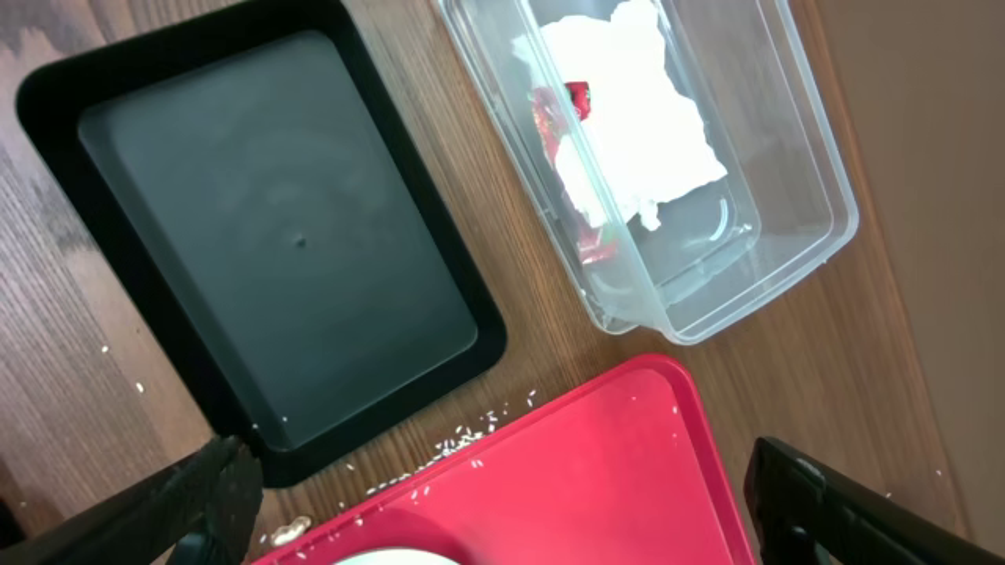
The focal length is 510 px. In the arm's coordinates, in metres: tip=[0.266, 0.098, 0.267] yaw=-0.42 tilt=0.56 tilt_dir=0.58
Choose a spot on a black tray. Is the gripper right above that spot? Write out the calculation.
Black tray: at (217, 134)
Where the gripper would land: (373, 332)
Offset right in the picture ≈ -0.101 m
Offset up in the picture ≈ 0.130 m
Picture right, in the arm's axes = (cos(yaw), sin(yaw)) = (cos(-0.42), sin(-0.42)) = (0.913, -0.408)
Picture up, in the arm's axes = (-sin(yaw), cos(yaw)) = (0.408, 0.913)
Move = offset right × picture right + offset up × picture up = -0.101 × (0.913, -0.408) + 0.130 × (0.408, 0.913) = (-0.039, 0.160) m
Goal = tip + move = (0.266, 0.098) + (-0.039, 0.160) = (0.227, 0.258) m
Length of the move = √((-0.039)² + 0.160²) = 0.165 m
Lined up (within 0.02 m)? 0.165 ≥ 0.02, so no
